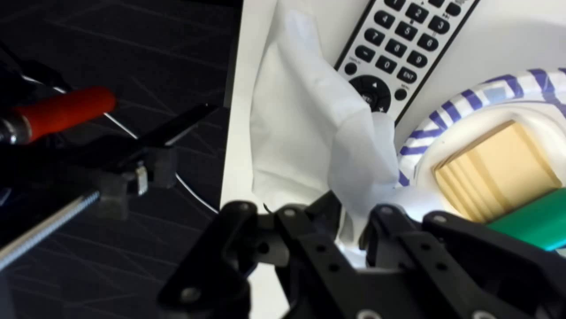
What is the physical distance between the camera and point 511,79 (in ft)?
0.553

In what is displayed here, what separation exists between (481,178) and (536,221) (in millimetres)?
39

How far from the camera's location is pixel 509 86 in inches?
6.66

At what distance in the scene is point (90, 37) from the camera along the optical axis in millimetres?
1068

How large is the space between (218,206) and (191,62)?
54.3cm

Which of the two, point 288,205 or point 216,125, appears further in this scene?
point 216,125

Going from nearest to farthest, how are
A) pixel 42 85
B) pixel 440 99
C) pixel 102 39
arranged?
pixel 440 99, pixel 42 85, pixel 102 39

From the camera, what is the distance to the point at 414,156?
19.2cm

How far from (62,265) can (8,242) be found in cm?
176.0

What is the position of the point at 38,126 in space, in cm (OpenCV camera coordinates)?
(-14.6, -2.0, 19.1)

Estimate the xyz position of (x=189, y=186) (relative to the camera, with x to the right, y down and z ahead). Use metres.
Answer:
(-0.373, 0.100, 1.247)

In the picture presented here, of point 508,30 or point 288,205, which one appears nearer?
point 288,205

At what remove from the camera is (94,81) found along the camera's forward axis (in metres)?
1.129

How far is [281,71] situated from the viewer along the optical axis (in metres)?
0.168

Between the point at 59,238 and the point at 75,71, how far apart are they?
78.7 centimetres

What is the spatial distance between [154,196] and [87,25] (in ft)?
2.097

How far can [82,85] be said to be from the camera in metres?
1.140

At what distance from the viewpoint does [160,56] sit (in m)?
1.067

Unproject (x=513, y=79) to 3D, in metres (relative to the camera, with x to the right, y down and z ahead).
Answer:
(0.118, -0.042, 0.168)

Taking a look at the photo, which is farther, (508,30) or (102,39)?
(102,39)

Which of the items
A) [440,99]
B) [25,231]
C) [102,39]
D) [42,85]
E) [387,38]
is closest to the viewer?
[25,231]

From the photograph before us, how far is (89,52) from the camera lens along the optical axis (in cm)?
108.9

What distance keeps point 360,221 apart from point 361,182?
0.017 metres
